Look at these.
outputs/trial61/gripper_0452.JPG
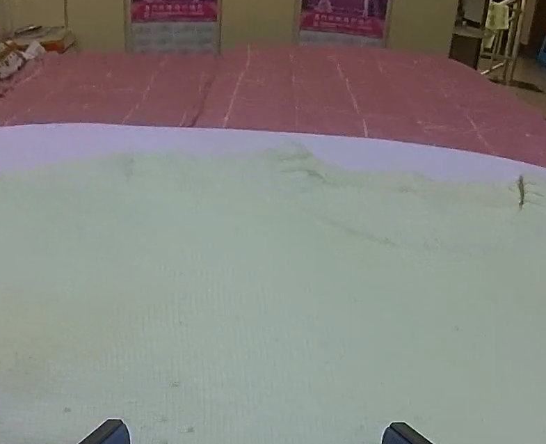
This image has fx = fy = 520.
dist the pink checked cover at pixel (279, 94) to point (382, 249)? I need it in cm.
107.7 cm
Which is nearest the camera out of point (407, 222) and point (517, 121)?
Point (407, 222)
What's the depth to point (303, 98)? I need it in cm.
123.1 cm
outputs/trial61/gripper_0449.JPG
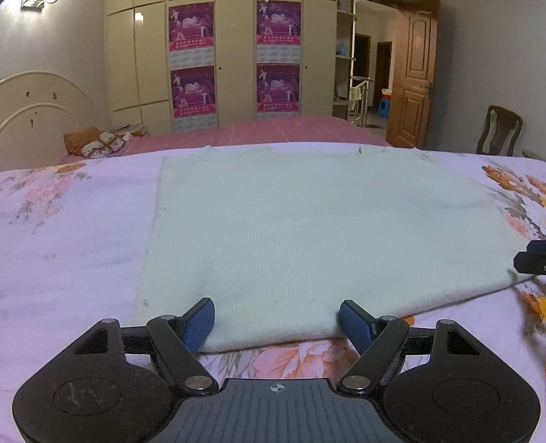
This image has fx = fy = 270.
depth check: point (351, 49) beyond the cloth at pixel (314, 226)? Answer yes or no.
Yes
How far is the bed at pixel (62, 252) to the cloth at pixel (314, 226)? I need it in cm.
21.6 cm
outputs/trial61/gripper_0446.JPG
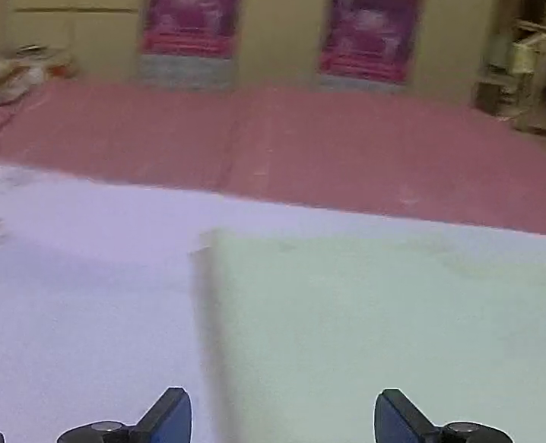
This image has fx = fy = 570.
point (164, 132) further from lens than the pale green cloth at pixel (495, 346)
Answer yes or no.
Yes
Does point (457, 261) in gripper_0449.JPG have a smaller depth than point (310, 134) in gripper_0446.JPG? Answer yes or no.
Yes
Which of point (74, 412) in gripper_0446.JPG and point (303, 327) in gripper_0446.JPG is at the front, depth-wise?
Point (74, 412) in gripper_0446.JPG
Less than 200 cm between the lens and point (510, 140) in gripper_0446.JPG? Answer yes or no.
Yes
